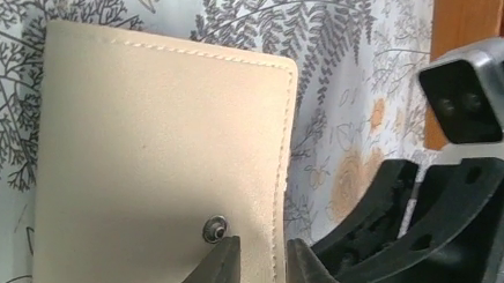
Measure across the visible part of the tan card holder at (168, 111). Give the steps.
Physical span: about 6.8 cm
Edge pixels: (35, 198), (281, 209)
Apparent span = sqrt((281 - 35)^2 + (209 - 198)^2) = 246 px
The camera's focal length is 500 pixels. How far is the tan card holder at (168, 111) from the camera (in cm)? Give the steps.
Distance = focal length * physical span / apparent span = 500 * 6.8 / 246 = 13.8 cm
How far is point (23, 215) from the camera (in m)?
0.127
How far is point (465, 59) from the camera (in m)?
0.212
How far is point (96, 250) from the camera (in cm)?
13.1
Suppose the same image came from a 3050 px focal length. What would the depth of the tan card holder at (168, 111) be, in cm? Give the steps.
Distance = focal length * physical span / apparent span = 3050 * 6.8 / 246 = 84.3 cm
